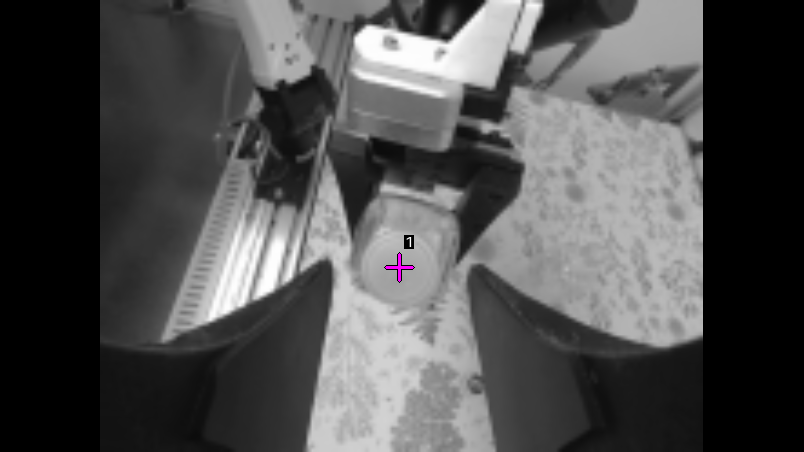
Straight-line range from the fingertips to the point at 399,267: 0.4 centimeters.
